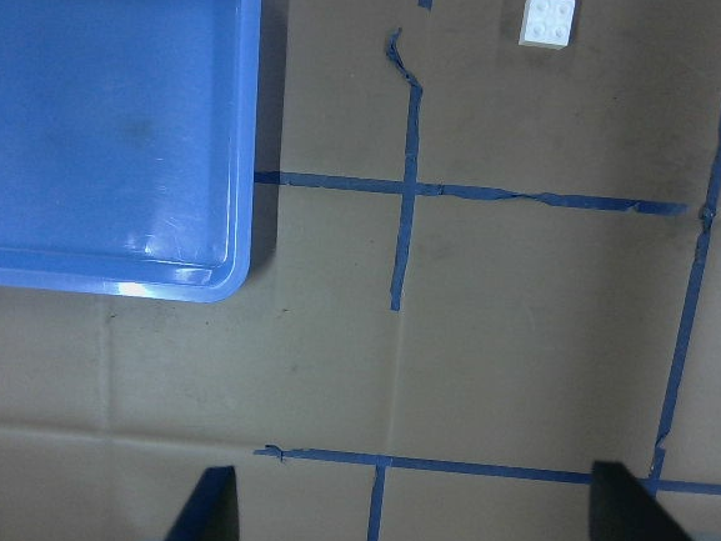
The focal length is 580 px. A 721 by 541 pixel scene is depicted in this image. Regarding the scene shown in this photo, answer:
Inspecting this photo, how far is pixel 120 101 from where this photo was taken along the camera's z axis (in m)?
0.457

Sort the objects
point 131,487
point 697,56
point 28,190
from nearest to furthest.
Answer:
point 697,56 < point 28,190 < point 131,487

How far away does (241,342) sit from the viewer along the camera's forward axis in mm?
495

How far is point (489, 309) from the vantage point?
1.568ft

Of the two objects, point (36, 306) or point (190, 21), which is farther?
point (36, 306)

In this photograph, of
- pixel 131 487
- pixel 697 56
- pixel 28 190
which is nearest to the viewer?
pixel 697 56

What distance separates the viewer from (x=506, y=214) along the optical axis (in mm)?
461

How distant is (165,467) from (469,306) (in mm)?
307

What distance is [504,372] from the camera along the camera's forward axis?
1.606ft

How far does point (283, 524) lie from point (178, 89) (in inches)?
15.21

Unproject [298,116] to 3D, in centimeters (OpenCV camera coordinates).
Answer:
(-4.9, -12.0, 45.2)

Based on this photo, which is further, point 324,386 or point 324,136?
point 324,386

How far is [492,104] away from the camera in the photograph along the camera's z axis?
1.453 ft

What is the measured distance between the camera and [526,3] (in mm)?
419

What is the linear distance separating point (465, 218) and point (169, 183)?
0.239 metres

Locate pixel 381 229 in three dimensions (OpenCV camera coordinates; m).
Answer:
(0.017, -0.033, 0.468)

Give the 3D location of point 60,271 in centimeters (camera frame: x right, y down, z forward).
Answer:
(-23.8, 0.1, 46.4)

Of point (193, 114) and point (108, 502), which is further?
point (108, 502)

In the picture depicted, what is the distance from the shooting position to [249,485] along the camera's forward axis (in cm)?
52.4

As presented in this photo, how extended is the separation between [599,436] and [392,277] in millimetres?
226

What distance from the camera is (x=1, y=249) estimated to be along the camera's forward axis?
48.7 cm

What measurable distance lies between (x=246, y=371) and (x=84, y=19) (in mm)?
307

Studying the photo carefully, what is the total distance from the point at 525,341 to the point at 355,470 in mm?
187
